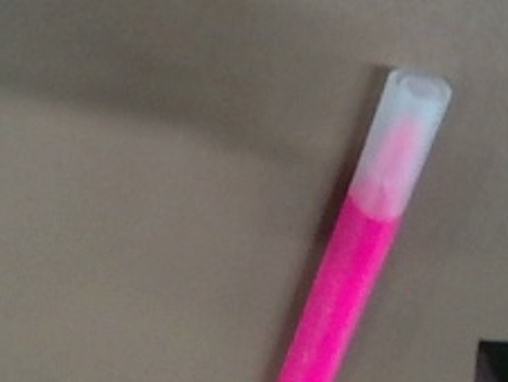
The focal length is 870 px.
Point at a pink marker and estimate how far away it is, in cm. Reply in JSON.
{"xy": [414, 99], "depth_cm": 21.0}
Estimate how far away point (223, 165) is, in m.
0.226
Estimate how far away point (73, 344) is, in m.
0.260
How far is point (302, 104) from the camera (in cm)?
21.7
